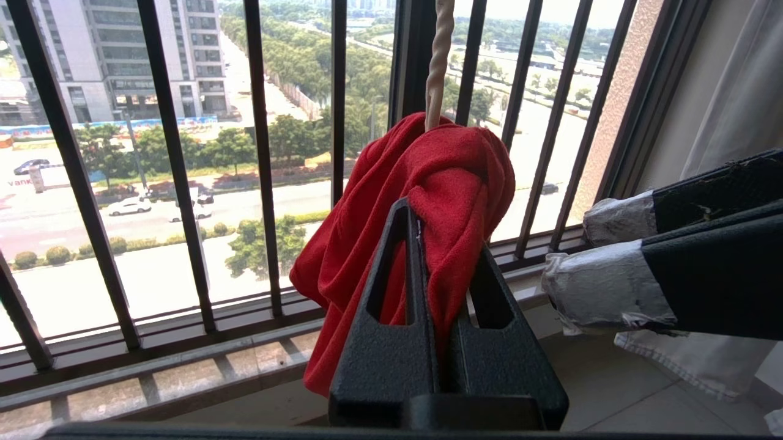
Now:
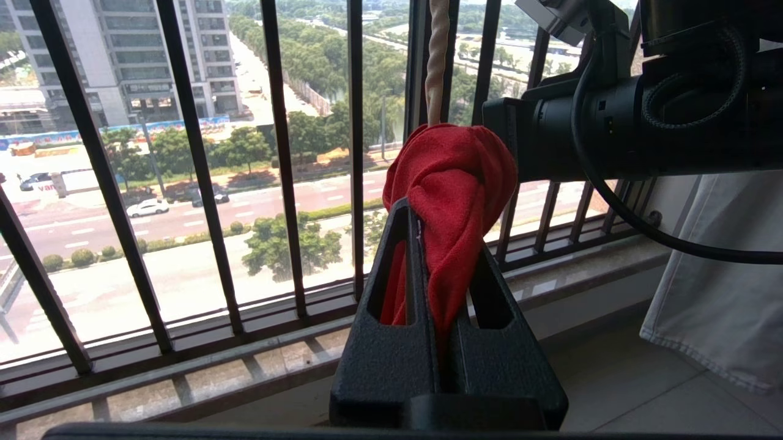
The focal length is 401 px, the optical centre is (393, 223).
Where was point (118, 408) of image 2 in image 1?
[79, 407]
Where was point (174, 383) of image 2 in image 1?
[140, 382]
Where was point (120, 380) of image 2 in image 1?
[82, 378]
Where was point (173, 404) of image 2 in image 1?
[138, 403]
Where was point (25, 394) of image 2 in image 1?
out of view
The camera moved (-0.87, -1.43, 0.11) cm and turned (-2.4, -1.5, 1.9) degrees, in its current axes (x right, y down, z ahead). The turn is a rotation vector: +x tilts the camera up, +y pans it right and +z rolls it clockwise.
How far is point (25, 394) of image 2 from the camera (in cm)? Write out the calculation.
Match in image 1: out of view, so can't triangulate
Estimated depth ≈ 45.3 cm
